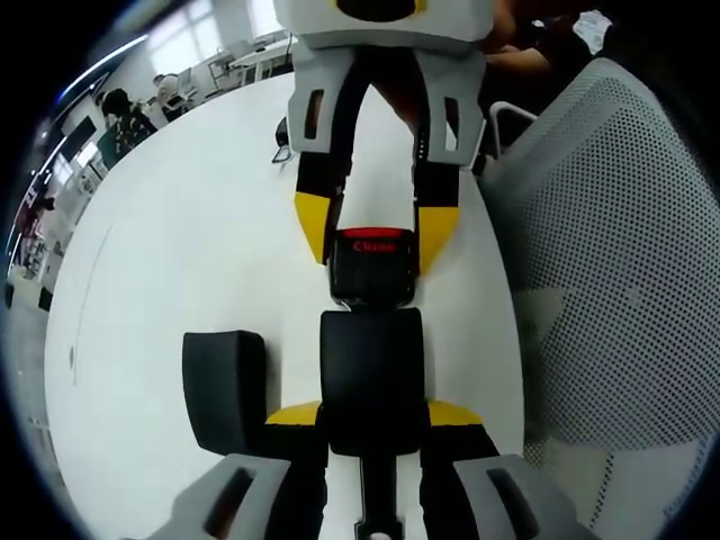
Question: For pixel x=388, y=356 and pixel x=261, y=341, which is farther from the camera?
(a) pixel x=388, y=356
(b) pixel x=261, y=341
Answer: b

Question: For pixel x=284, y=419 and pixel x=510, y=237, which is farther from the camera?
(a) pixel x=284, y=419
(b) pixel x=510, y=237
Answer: b

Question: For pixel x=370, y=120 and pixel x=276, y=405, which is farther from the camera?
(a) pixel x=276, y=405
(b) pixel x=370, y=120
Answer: b

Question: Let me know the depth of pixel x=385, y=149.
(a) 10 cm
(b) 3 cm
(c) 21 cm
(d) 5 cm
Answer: c

